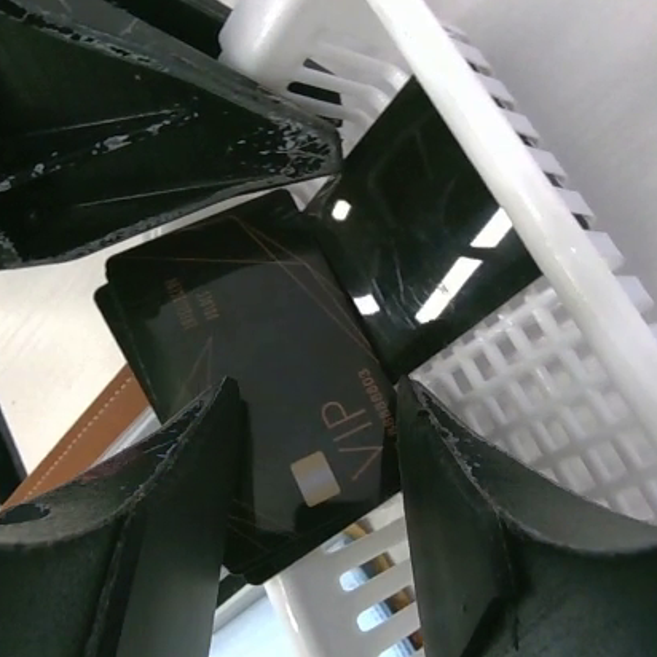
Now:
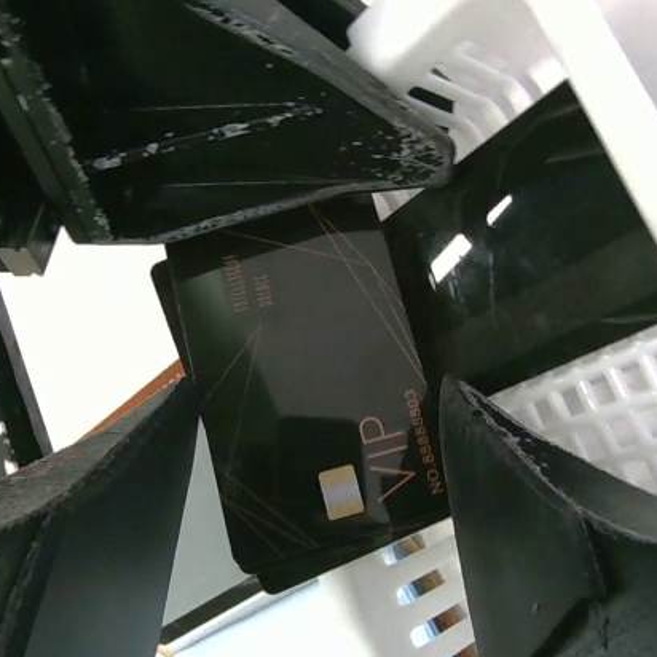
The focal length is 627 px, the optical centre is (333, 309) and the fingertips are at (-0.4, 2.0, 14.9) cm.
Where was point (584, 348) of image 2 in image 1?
[483, 311]
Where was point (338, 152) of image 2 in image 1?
[226, 153]
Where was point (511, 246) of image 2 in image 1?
[408, 222]
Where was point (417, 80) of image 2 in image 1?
[291, 75]
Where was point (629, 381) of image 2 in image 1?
[528, 337]
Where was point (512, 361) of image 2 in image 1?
[426, 333]
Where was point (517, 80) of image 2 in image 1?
[391, 63]
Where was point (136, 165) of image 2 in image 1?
[29, 187]
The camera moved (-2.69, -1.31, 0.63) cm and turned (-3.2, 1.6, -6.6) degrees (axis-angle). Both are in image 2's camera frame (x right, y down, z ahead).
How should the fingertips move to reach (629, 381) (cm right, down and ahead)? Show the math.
Match in image 1: (528, 337)
Lens distortion: small
Corrected for the turn = (528, 337) rotated by (3.2, -1.6, 6.6) degrees = (506, 323)
Shift in x = 506 - 629 = -123 px
Pixels from centre = 506 - 333 = 173 px
Depth = (focal length × move right - pixels from centre × move ahead) / shift = (627 × (-2.69) - 173 × 0.63) / (-123) = (-1686.63 - 108.99) / (-123) = -1795.62 / (-123) = 14.6 cm
Right of the camera = (x - centre x) × depth / focal length = (629 - 333) × 14.6 / 627 = 6.9 cm
Down from the camera = (y - centre y) × depth / focal length = (381 - 309) × 14.6 / 627 = 1.7 cm
Offset = (right, down, depth) - fingertips = (6.9, 1.7, 14.6) - (-0.4, 2.0, 14.9) = (7.3, -0.3, -0.3) cm
Between the fingers? no
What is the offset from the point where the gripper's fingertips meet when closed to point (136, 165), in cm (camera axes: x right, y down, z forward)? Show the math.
Match in image 1: (29, 187)
Lens distortion: small
Corrected for the turn = (29, 187) rotated by (3.2, -1.6, 6.6) degrees = (21, 112)
Shift in x = 21 - 136 = -115 px
Pixels from centre = 21 - 333 = -312 px
Depth = (focal length × move right - pixels from centre × move ahead) / shift = (627 × (-2.69) - (-312) × 0.63) / (-115) = (-1686.63 - (-196.56)) / (-115) = -1490.07 / (-115) = 13.0 cm
Right of the camera = (x - centre x) × depth / focal length = (136 - 333) × 13.0 / 627 = -4.1 cm
Down from the camera = (y - centre y) × depth / focal length = (165 - 309) × 13.0 / 627 = -3.0 cm
Offset = (right, down, depth) - fingertips = (-4.1, -3.0, 13.0) - (-0.4, 2.0, 14.9) = (-3.7, -5.0, -1.9) cm
Between the fingers? no
